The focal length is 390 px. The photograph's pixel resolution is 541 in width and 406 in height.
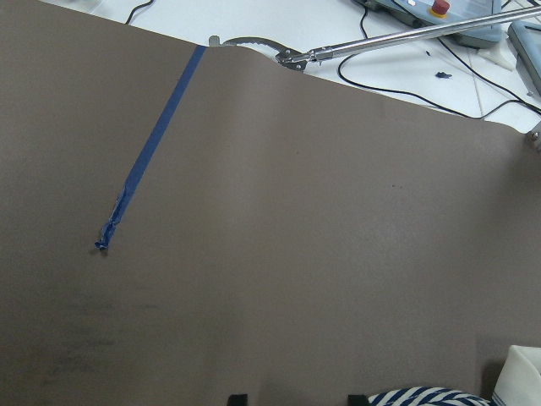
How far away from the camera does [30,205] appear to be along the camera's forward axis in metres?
0.275

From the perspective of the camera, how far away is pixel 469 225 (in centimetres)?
34.2

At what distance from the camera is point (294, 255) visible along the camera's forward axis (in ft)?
0.959

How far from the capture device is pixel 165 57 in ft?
1.283

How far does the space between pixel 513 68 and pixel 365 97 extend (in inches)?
18.88

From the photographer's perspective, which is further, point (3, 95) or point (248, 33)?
point (248, 33)

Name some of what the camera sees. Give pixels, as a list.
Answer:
- shirt (430, 396)

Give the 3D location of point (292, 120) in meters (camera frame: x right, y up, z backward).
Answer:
(0.020, 0.081, -0.374)

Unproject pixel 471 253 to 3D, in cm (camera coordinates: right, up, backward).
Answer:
(16.6, -4.0, -32.5)

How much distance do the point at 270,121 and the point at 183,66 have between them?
106mm

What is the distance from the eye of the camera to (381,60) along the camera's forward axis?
656mm

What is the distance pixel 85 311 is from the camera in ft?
0.794

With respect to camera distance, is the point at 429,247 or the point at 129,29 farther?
the point at 129,29

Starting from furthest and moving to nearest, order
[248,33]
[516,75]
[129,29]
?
[516,75]
[248,33]
[129,29]

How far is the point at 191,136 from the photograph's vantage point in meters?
0.339

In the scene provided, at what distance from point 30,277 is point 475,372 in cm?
30.0

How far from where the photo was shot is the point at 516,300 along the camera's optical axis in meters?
0.307

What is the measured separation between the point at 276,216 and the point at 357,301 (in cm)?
8.8
